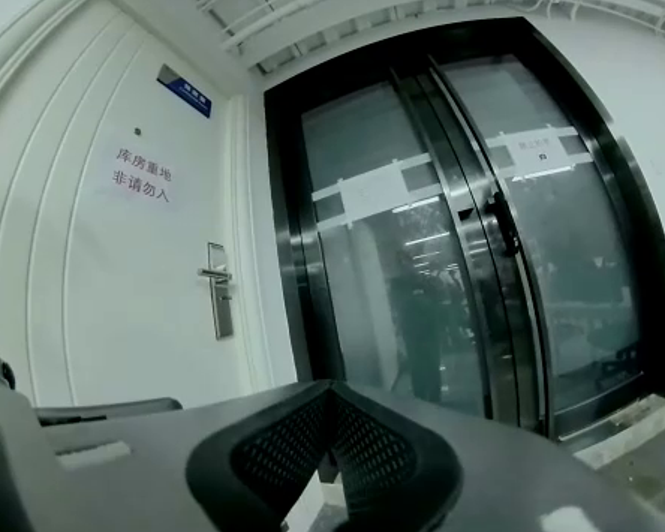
> Give the depth of point x=354, y=378 relative to the camera. Use inches. A rough figure will do.
about 38 inches
> What's the distance to point x=237, y=162 from the camera position in inches? A rough figure will do.
about 36 inches
> Guess how far point x=468, y=270 is from the lens. Use inches. A rough figure will do.
about 33 inches
> What's the depth of point x=366, y=153 in this frame in inches? A rough figure will do.
about 44 inches
> Depth of point x=270, y=297 from the viewer in inches? A rough figure will do.
about 37 inches
